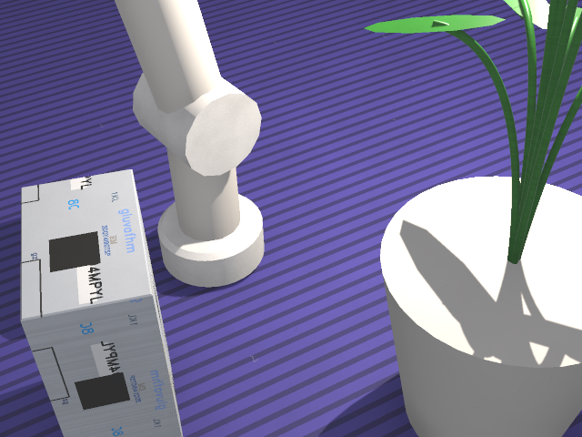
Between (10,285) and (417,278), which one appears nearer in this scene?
(417,278)

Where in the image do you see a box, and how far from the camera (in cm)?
(95, 309), 38.3 cm

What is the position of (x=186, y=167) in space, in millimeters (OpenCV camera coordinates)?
(-70, -34, 549)

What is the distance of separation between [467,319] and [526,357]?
0.034 metres

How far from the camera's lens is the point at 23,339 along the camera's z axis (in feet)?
1.885

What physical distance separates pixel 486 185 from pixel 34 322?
0.876 ft

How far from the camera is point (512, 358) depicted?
390 millimetres

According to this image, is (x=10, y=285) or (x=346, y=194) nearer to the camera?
(x=10, y=285)

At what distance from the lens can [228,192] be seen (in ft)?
1.880

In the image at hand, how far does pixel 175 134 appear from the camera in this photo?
516 millimetres

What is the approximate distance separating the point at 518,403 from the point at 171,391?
18.0 cm

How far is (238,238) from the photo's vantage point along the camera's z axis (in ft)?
1.950

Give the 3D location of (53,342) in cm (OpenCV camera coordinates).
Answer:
(-11.3, 5.9, 39.1)

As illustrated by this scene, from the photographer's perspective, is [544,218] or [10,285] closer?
[544,218]

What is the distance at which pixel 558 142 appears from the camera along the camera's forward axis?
1.314 feet

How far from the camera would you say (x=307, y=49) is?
856 mm

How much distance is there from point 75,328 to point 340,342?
0.226 metres

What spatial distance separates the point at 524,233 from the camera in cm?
42.1
